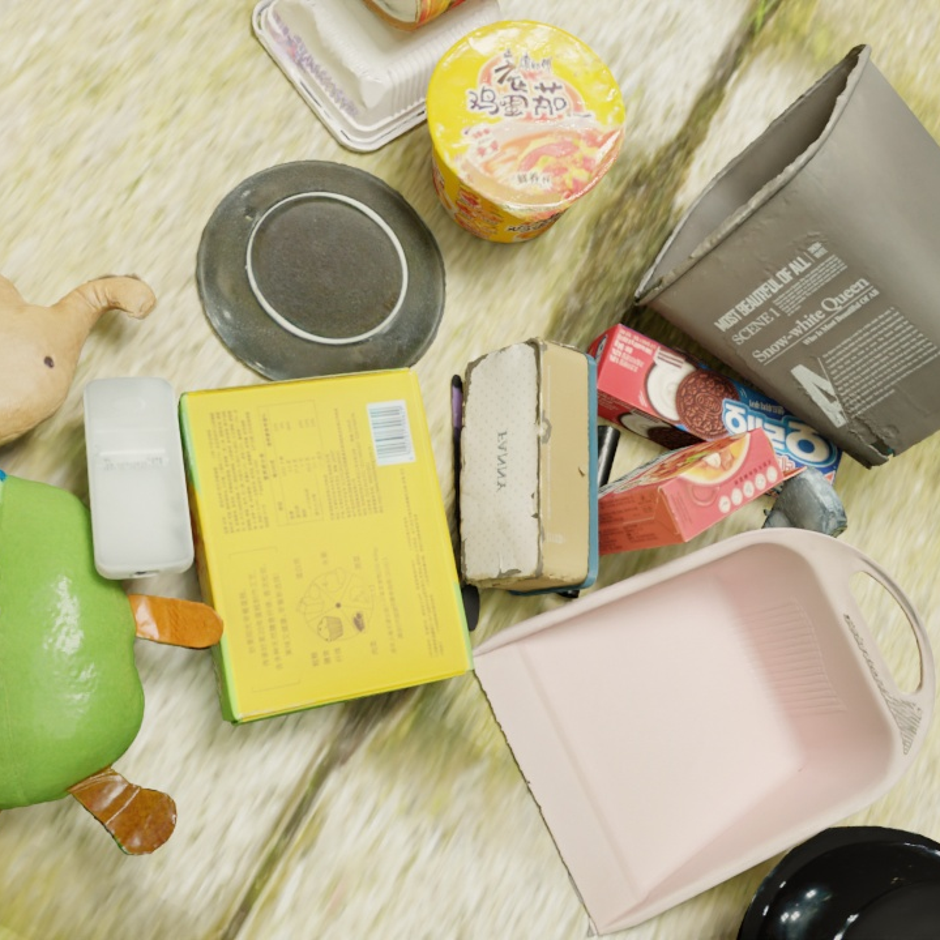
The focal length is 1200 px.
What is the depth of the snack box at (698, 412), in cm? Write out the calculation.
Edge pixels: (589, 354), (835, 476)
Real span ≈ 20.8 cm
Span in the image = √((835 - 589)² + (476 - 354)²) = 275 px
Distance = focal length × real span / span in the image = 1200 × 20.8 / 275 = 90.8 cm
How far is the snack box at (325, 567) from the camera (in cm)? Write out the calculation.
Edge pixels: (295, 379), (352, 700)
Real span ≈ 21.3 cm
Span in the image = √((352 - 295)² + (700 - 379)²) = 326 px
Distance = focal length × real span / span in the image = 1200 × 21.3 / 326 = 78.4 cm
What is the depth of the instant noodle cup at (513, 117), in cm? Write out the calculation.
Edge pixels: (525, 20), (525, 241)
Real span ≈ 15.9 cm
Span in the image = 241 - 20 = 221 px
Distance = focal length × real span / span in the image = 1200 × 15.9 / 221 = 86.3 cm
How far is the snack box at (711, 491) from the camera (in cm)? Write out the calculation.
Edge pixels: (599, 552), (786, 458)
Real span ≈ 14.8 cm
Span in the image = √((786 - 599)² + (552 - 458)²) = 209 px
Distance = focal length × real span / span in the image = 1200 × 14.8 / 209 = 85.0 cm
